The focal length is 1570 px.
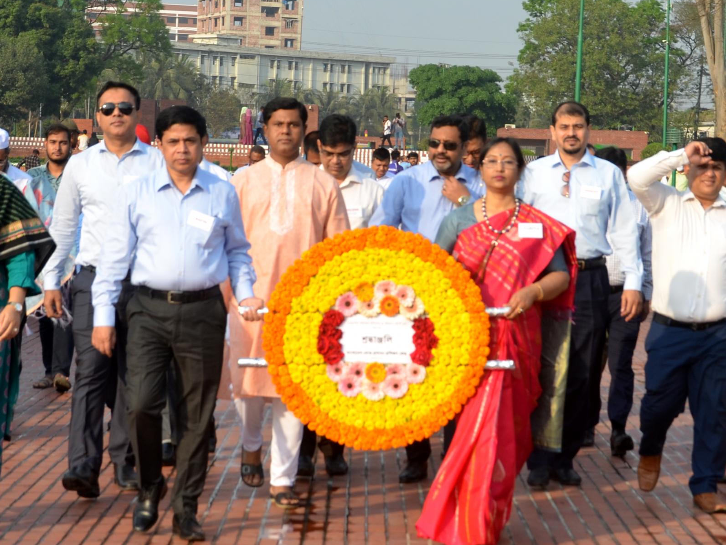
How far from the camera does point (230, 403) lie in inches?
440

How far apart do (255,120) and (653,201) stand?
65810 millimetres

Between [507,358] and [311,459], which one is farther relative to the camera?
[311,459]

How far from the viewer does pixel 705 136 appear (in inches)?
292

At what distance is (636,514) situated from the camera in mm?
7639

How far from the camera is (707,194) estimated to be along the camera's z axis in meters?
7.79

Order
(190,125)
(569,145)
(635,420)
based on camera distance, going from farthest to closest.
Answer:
(635,420)
(569,145)
(190,125)

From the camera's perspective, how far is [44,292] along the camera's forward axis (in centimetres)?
762

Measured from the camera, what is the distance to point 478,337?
677 cm

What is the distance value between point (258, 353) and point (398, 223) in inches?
81.2

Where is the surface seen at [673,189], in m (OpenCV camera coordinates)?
(1.60, -0.42, 8.01)

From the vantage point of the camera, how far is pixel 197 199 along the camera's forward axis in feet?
22.2

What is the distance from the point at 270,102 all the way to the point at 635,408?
4.61 metres

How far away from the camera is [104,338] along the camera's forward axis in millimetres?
6729

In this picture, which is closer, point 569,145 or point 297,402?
point 297,402

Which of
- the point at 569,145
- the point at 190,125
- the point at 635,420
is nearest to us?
the point at 190,125

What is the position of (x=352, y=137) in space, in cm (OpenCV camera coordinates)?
(-6, -79, 920)

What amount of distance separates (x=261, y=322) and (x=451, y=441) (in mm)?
1027

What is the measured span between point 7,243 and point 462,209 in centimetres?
215

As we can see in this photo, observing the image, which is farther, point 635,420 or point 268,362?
point 635,420

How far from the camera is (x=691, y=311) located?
7.60 m

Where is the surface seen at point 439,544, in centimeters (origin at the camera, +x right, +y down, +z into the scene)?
(34, 120, 692)

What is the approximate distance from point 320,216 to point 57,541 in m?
2.09
